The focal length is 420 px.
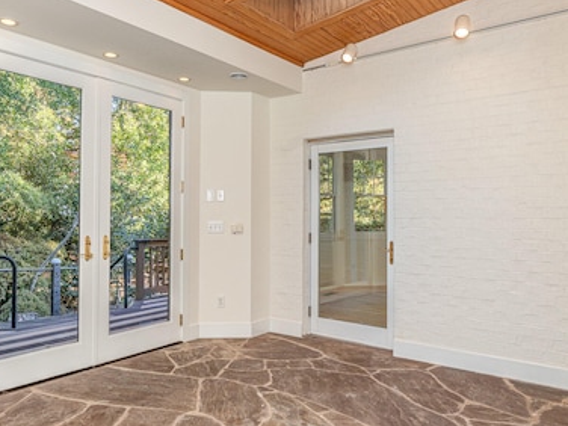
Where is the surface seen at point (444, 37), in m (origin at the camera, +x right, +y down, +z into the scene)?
(1.44, -1.60, 4.04)

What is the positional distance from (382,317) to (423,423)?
5.59ft

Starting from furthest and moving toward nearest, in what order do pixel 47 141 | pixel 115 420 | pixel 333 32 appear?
pixel 333 32, pixel 47 141, pixel 115 420

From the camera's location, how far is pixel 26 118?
3.21 m

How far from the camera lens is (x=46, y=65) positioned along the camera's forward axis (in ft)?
10.8

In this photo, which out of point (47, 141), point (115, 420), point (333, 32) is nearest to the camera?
point (115, 420)

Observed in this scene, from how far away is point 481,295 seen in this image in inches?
151

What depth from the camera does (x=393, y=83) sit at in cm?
430

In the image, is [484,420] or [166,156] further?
[166,156]

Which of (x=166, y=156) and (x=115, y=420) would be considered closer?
(x=115, y=420)

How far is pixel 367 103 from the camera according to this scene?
4449 mm

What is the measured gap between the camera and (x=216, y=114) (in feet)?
15.4

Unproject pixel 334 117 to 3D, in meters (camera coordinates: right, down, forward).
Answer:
(0.52, -1.03, 4.65)

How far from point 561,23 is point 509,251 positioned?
1.84 m

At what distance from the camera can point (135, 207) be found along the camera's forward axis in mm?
3996

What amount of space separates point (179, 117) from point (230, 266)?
1.71 meters

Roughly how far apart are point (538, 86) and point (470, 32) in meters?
0.76

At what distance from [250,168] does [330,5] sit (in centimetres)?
178

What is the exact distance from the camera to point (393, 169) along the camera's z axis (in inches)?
173

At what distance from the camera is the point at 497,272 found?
376cm

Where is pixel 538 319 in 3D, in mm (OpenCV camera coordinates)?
(2027, 864, 3597)

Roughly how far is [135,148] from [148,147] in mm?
160
